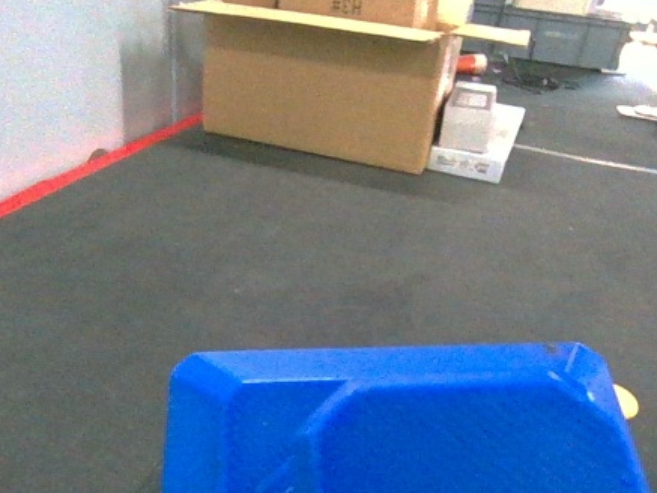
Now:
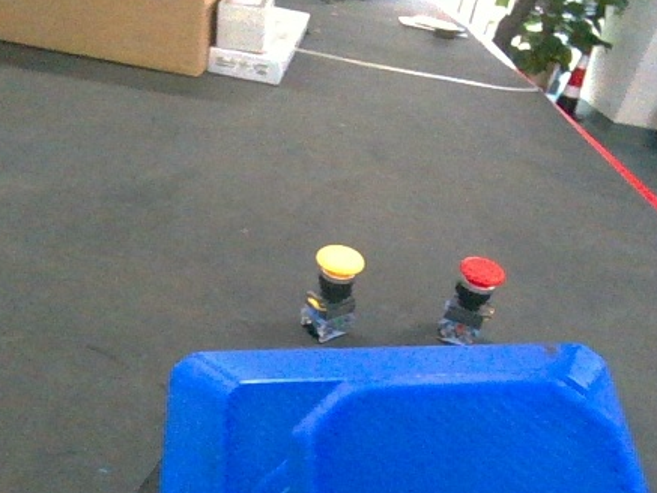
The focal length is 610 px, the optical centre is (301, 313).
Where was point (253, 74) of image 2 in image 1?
[473, 172]
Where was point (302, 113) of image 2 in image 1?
[526, 214]
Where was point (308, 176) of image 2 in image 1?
[540, 285]
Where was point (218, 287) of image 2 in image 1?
hidden
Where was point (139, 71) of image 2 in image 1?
[363, 168]
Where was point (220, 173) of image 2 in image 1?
[449, 278]
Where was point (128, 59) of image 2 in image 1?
[354, 157]
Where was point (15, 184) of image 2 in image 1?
[262, 280]
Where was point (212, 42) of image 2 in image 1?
[435, 142]
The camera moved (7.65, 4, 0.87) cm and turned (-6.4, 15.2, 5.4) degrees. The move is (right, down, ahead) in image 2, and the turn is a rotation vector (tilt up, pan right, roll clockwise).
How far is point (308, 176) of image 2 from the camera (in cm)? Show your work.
Match in image 1: (540, 285)
Lens distortion: small
Without the rotation = (540, 285) rotated by (6.4, -15.2, -5.4) degrees = (363, 206)
Shift in x = 363 - 308 = 55 px
Pixels from centre = 363 - 301 = 62 px
Depth = (focal length · move right - pixels from centre · move ahead) / shift = (610 · 7.65 - 62 · 0.87) / 55 = (4666.5 - 53.94) / 55 = 4612.56 / 55 = 83.9 cm
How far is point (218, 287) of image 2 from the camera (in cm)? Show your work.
Match in image 1: hidden, so can't triangulate
Depth by eye ≈ 57.3 cm
